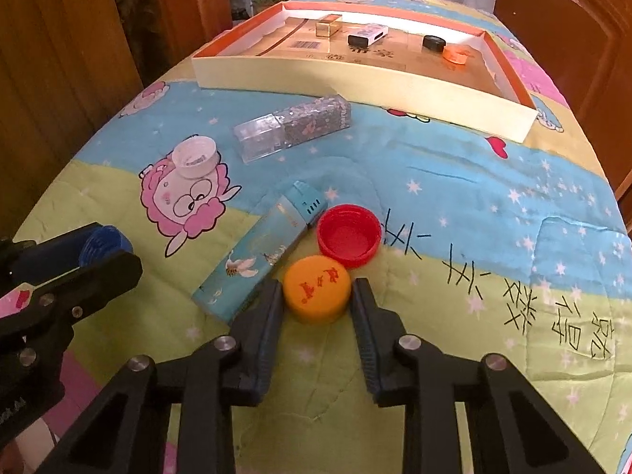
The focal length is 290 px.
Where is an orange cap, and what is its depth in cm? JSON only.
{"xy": [316, 294], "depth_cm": 11.5}
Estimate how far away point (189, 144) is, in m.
0.178
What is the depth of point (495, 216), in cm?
14.9
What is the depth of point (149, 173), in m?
0.177
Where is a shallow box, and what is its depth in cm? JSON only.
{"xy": [364, 78], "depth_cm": 19.8}
